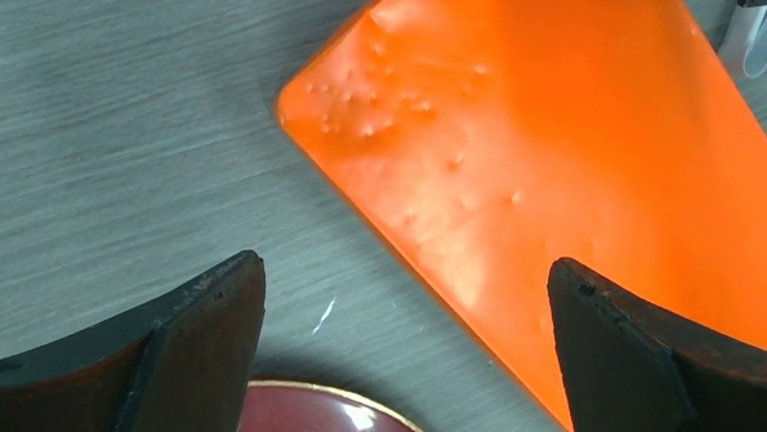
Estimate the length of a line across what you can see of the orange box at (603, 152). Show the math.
Physical span ≈ 19.5 cm
Opposite edges: (441, 298), (713, 54)
Span in pixels = √((713 - 441)² + (298 - 54)²) = 365 px
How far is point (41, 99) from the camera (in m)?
0.271
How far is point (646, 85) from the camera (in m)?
0.287
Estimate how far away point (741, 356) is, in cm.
7.7
